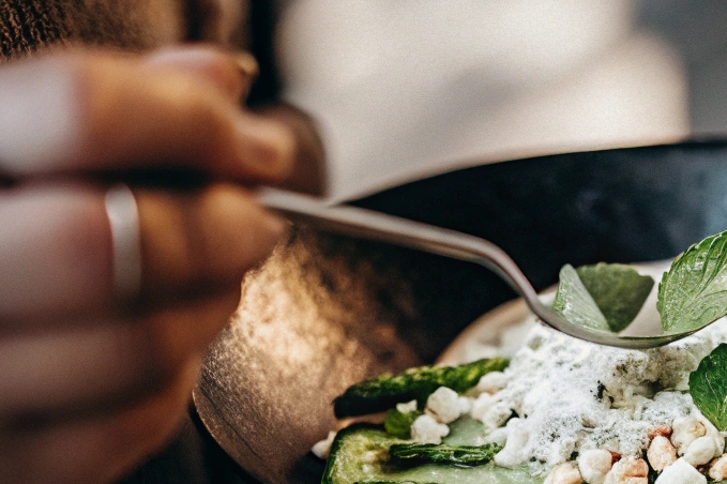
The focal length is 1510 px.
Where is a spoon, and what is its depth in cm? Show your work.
Pixel: (445, 247)
Opposite edges: (261, 187), (679, 339)
Span in the image = sqrt((679 - 261)^2 + (339 - 187)^2) = 445 px
Physical span: about 10.2 cm
Depth = focal length * physical span / span in the image = 1510 * 10.2 / 445 = 34.6 cm
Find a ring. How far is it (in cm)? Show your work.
Pixel: (124, 241)
Opposite edges: (120, 184), (130, 301)
Span in the image = sqrt((130 - 120)^2 + (301 - 184)^2) = 117 px
Physical span: about 2.1 cm
Depth = focal length * physical span / span in the image = 1510 * 2.1 / 117 = 27.1 cm
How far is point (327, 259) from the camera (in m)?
0.432
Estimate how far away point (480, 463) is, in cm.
37.7
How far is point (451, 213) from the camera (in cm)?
46.2
